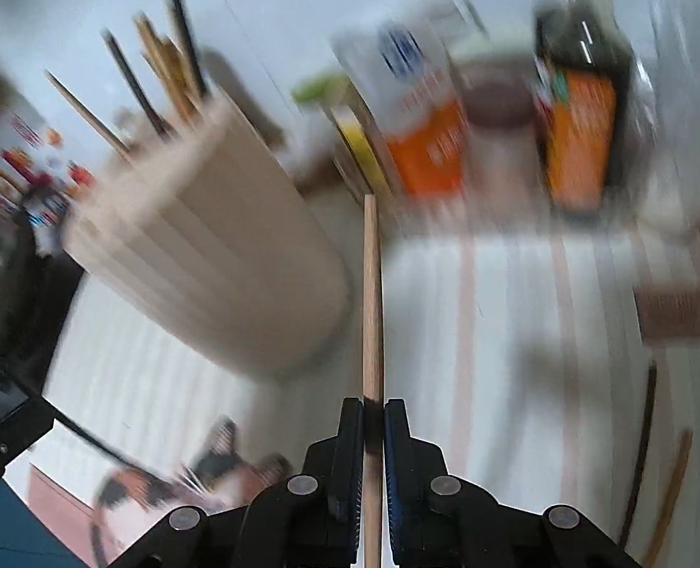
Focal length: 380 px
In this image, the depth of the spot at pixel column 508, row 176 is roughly 28.6 cm.
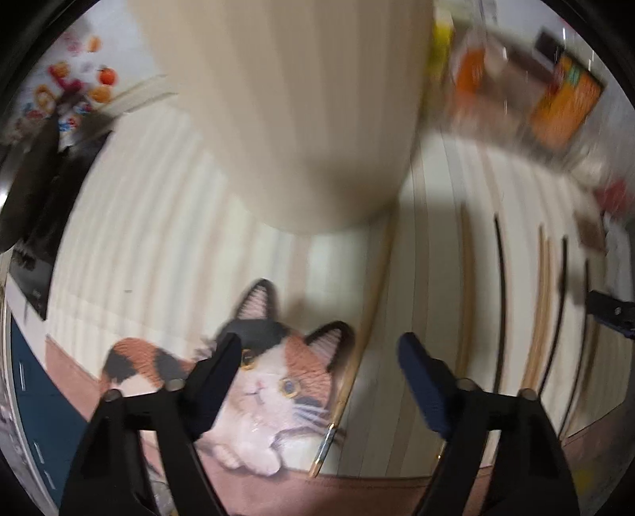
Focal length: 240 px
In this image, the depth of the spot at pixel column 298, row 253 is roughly 19.5 cm.
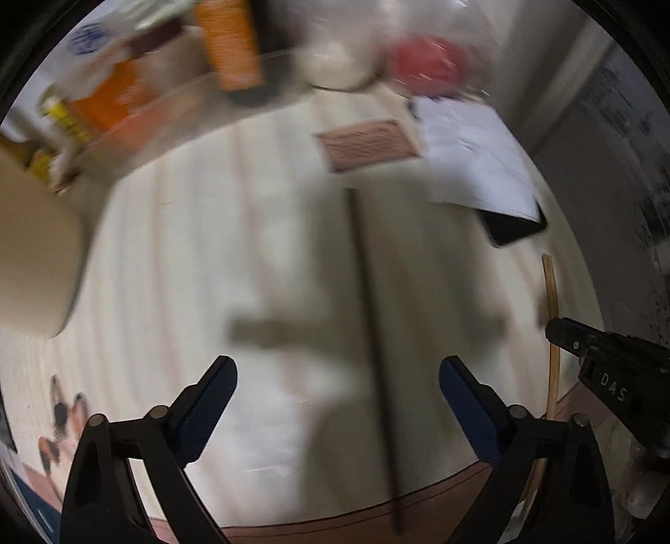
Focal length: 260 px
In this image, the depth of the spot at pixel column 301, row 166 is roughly 17.4 cm.
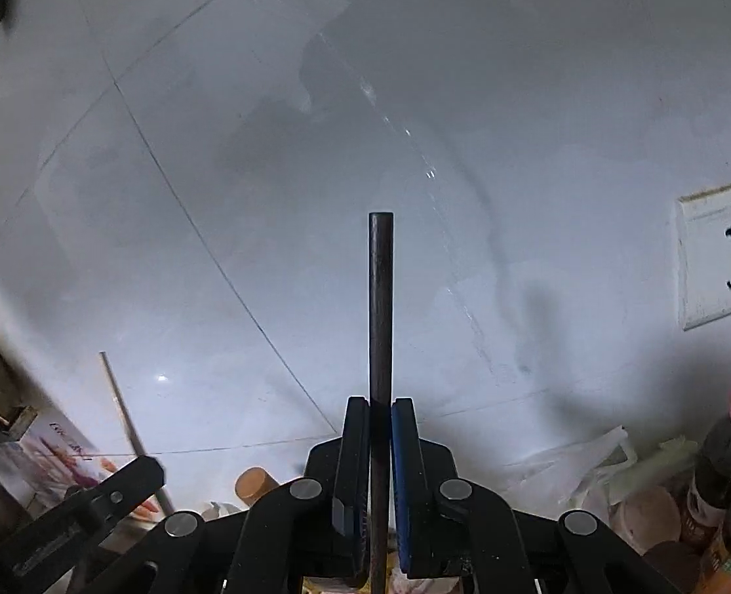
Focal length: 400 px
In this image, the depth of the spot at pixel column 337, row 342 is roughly 25.9 cm.
